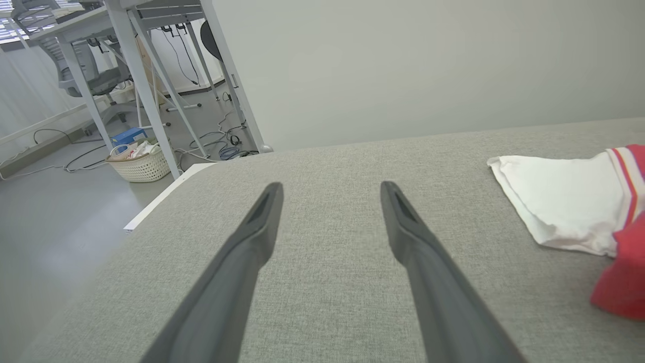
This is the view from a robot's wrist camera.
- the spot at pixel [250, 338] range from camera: 17.6 cm
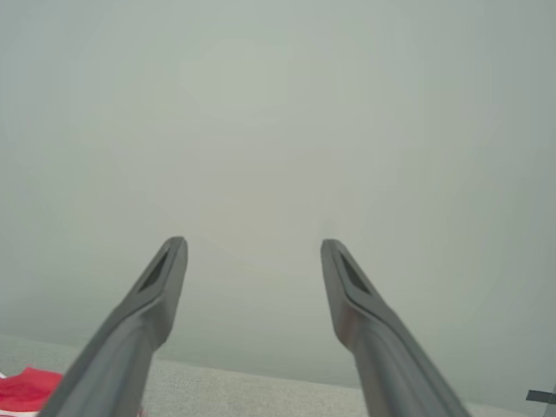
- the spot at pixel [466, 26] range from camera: 47.5 cm
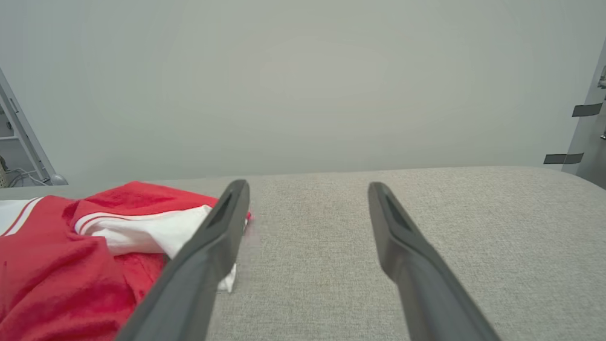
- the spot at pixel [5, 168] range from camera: 128.0 cm
